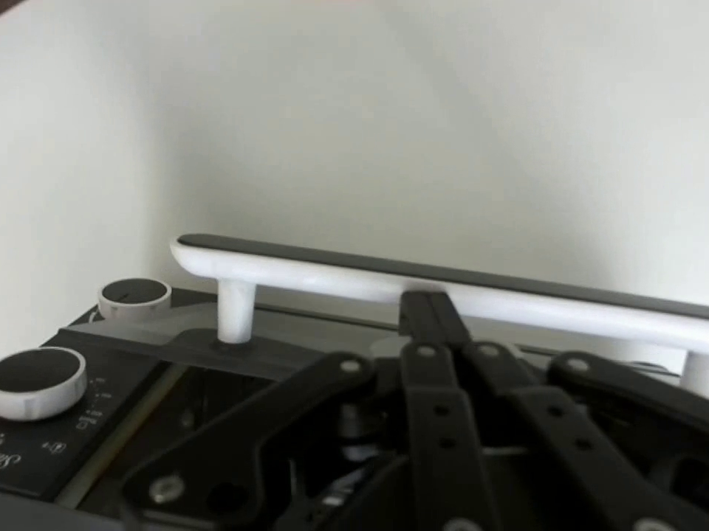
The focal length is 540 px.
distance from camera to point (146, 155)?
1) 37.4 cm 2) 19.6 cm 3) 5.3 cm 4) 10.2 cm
1
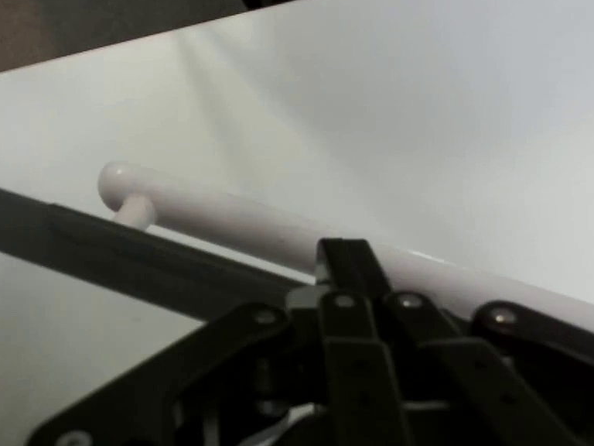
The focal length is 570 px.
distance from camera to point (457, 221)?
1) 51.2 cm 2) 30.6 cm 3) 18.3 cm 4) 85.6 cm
2
